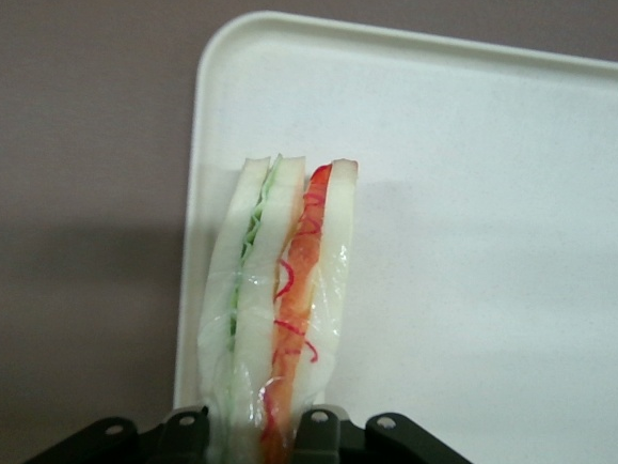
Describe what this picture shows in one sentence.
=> A clear-wrapped sandwich with green and reddish-orange fillings is between two gripper fingers over a pale tray on a brownish surface.
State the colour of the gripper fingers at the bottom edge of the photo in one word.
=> black
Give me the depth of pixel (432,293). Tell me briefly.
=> Pixel (432,293) appears at a camera distance of 230 millimeters.
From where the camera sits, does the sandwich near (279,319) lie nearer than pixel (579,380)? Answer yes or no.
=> yes
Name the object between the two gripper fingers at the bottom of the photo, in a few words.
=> a wrapped sandwich
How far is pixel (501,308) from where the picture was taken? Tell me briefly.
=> Looking through the camera, pixel (501,308) is about 233 millimeters away.
